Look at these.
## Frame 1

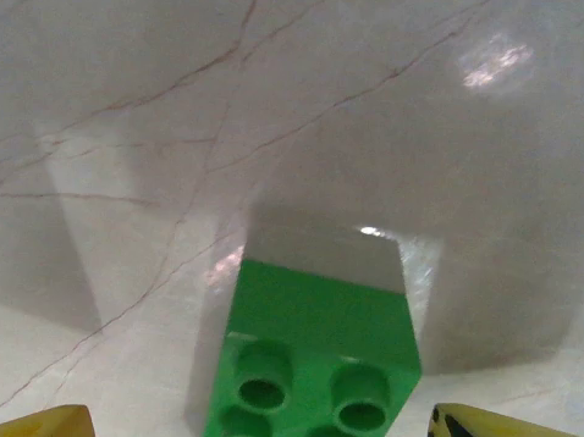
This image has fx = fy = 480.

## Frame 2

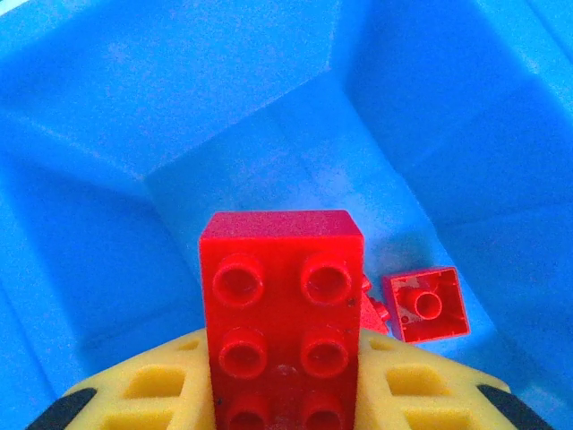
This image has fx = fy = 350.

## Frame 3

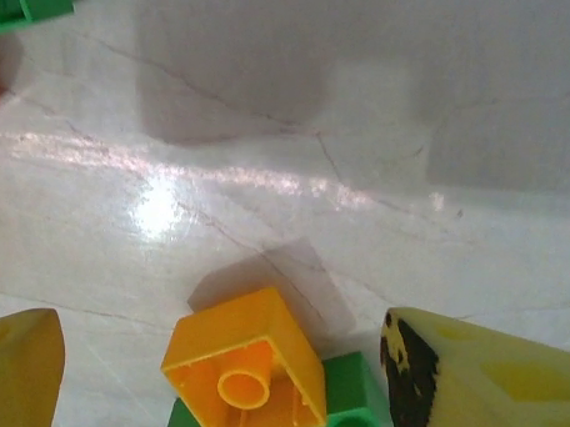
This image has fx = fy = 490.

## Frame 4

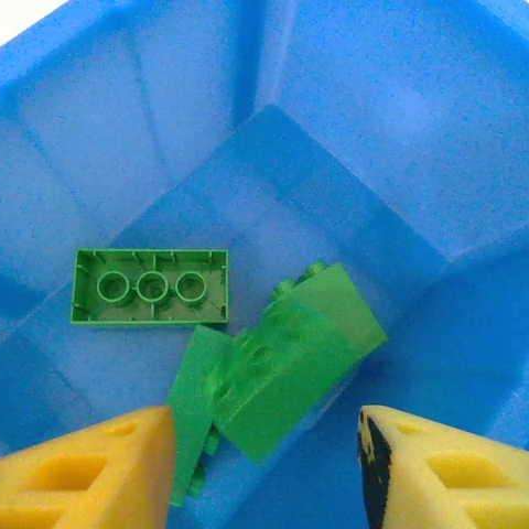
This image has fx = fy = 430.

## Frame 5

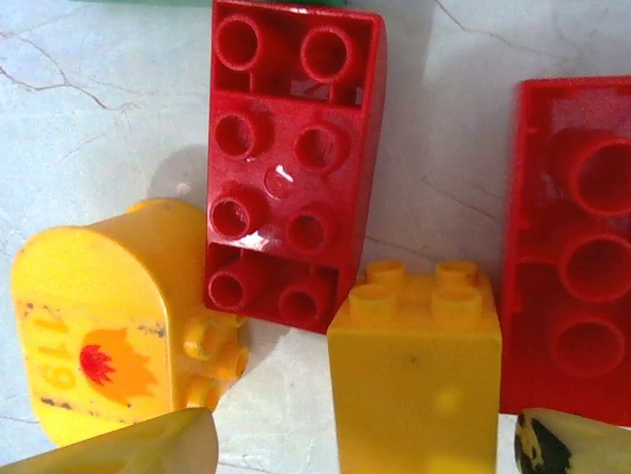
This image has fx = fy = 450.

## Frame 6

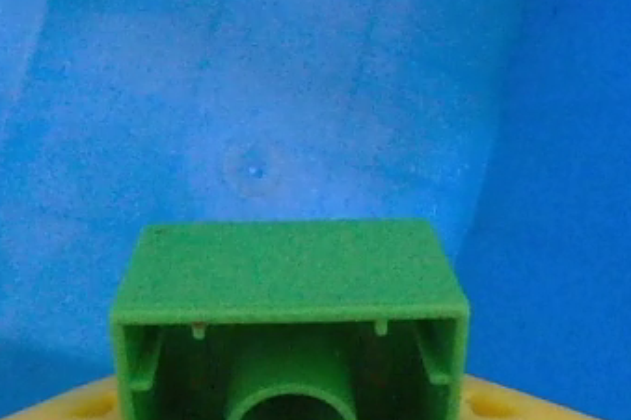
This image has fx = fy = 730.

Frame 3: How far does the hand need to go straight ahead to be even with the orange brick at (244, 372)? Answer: 19 mm
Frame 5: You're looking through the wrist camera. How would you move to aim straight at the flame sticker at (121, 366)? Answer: Left 53 mm, then up 10 mm
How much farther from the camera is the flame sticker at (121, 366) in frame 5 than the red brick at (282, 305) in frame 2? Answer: 30 mm
